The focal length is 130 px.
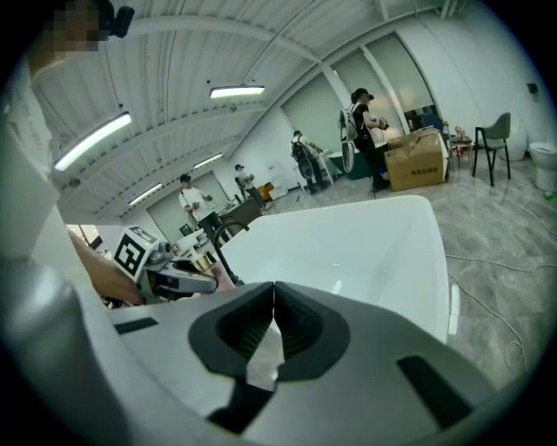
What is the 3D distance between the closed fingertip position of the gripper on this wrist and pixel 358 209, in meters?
0.77

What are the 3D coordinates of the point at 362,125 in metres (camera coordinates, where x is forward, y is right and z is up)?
(1.355, 1.134, 1.278)

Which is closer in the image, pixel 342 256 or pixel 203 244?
pixel 342 256

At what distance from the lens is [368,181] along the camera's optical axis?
85.42 inches

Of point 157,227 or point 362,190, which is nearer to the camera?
point 362,190

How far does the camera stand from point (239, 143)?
15.975 feet

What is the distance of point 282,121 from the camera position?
3.43m

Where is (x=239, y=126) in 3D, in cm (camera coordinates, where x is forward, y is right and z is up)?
(396.0, -133.3, 328.4)

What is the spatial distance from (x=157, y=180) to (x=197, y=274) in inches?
202.62

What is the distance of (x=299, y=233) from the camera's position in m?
1.12

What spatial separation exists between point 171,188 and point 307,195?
5.04 m

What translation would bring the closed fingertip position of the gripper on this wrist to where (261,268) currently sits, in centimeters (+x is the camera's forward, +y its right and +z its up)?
(126.2, -16.9, -47.0)

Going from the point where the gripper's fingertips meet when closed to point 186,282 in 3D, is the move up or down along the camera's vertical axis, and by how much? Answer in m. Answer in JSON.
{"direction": "down", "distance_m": 0.047}

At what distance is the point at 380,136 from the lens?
2198 mm

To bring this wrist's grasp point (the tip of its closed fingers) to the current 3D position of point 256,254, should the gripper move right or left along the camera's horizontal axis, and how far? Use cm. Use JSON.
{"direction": "left", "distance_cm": 22.3}

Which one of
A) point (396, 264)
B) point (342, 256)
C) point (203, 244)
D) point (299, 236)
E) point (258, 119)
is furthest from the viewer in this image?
point (203, 244)

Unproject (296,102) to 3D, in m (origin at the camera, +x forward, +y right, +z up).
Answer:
(2.938, 0.518, 3.301)

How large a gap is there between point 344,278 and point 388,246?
373mm

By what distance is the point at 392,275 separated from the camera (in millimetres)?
591

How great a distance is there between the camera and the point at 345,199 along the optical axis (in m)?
2.09

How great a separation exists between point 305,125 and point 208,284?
419.3cm

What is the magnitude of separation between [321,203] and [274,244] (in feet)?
4.97

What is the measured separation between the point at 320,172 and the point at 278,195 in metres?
2.03

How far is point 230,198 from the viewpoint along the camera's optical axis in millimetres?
5178

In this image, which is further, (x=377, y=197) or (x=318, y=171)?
(x=318, y=171)

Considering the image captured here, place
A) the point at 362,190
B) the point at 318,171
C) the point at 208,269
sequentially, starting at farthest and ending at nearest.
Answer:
1. the point at 318,171
2. the point at 362,190
3. the point at 208,269

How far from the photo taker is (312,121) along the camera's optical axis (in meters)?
3.02
